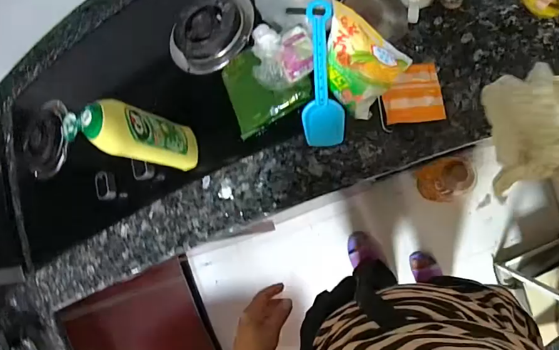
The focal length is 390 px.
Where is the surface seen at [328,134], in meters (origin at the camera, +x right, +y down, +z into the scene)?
(0.074, -0.062, 0.593)

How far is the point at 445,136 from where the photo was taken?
1.812 ft

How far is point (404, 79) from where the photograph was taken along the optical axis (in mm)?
552

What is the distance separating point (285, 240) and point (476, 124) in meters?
0.953

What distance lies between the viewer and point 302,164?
0.611m

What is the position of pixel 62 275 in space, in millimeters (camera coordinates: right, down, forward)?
(-520, 200, 770)

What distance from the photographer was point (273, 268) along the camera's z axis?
140.3 centimetres

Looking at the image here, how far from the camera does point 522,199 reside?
1.185m

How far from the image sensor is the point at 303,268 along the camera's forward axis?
4.452ft

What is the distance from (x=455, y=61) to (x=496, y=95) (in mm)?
175

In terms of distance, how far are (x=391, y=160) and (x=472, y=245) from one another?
0.923 metres

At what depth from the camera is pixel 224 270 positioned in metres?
1.493

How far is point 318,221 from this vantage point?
1.373 m

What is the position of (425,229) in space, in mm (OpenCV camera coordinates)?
(526, 197, 1313)

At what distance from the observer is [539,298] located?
2.832 ft
